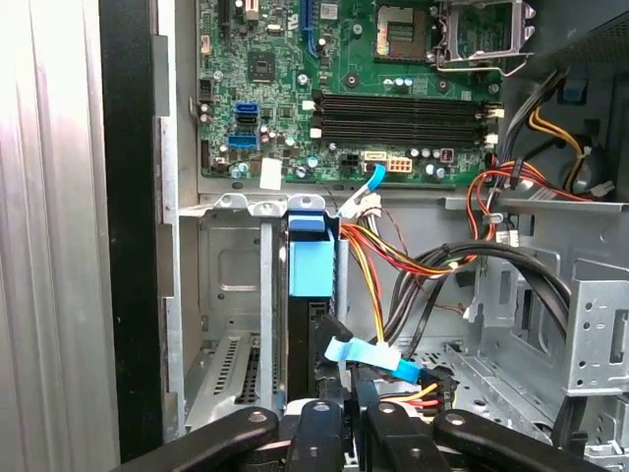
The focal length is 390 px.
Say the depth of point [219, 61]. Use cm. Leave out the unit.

30.5

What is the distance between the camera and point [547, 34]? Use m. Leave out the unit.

0.281

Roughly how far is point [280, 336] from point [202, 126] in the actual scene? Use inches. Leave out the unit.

7.6

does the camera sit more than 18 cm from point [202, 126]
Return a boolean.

True

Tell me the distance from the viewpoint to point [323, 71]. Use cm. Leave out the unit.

31.3

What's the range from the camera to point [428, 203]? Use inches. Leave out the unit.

13.6

